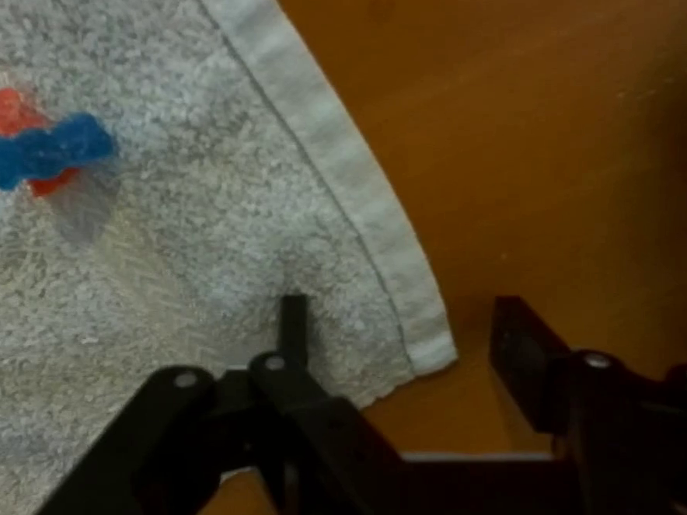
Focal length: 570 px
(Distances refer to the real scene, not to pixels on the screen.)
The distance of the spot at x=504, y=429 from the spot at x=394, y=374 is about 0.05 m.
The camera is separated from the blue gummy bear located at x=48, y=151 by 0.13 m.
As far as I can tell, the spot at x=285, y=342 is 0.14 m from the camera.
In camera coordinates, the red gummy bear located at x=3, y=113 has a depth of 0.13 m.
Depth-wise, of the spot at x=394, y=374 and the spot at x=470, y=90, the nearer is the spot at x=470, y=90.
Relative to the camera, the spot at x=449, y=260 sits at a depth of 0.17 m.
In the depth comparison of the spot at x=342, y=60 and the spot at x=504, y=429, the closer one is the spot at x=342, y=60.
